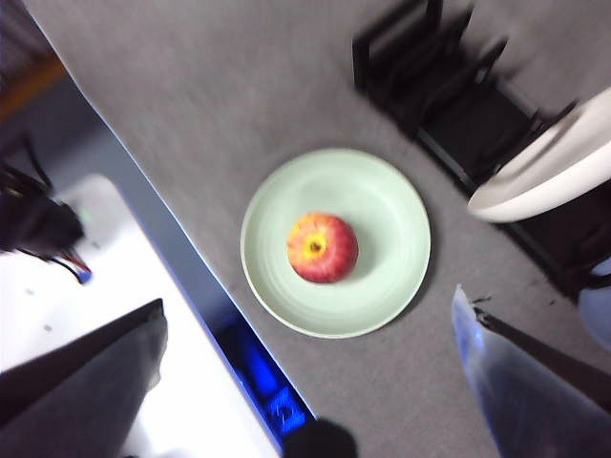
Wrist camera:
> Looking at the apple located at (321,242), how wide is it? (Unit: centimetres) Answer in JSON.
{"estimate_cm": 6.8}
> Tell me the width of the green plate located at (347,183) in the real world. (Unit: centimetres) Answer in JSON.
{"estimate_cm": 19.9}
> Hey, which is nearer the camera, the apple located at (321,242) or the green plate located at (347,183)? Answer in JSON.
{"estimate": "apple"}
